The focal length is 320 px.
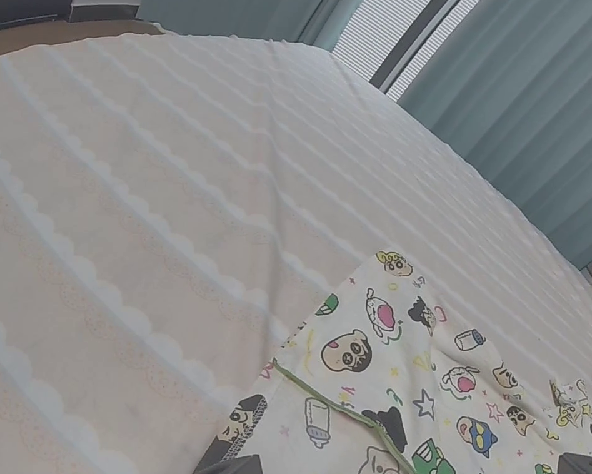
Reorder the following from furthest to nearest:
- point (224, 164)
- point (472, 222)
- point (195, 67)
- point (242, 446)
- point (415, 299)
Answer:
1. point (472, 222)
2. point (195, 67)
3. point (224, 164)
4. point (415, 299)
5. point (242, 446)

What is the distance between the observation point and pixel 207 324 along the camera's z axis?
24.1 centimetres

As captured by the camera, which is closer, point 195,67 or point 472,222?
point 195,67

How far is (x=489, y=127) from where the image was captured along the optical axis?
1.262 metres

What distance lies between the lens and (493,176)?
1.327m

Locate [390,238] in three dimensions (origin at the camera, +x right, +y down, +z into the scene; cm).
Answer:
(12.8, 0.0, 43.9)

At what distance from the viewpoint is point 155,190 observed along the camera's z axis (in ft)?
1.051

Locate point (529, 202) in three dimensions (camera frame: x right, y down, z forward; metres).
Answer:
(1.070, -0.211, 1.278)

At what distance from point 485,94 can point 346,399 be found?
1.462 meters

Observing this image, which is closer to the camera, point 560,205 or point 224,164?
point 224,164

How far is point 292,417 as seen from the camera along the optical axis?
20.6cm

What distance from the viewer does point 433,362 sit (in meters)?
0.302

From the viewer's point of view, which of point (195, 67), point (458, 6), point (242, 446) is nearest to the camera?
point (242, 446)

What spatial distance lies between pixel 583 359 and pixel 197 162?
778 mm

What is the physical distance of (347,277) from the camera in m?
0.337

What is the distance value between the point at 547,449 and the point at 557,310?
0.453 metres

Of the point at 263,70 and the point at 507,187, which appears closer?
the point at 263,70

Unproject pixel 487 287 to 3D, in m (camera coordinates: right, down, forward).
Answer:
(0.318, 0.079, 0.477)

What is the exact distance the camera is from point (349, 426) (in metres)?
0.215

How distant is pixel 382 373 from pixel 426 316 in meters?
0.093

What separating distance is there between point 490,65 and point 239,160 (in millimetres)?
1310

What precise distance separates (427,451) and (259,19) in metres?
1.881

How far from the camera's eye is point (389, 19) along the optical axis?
4.478 feet
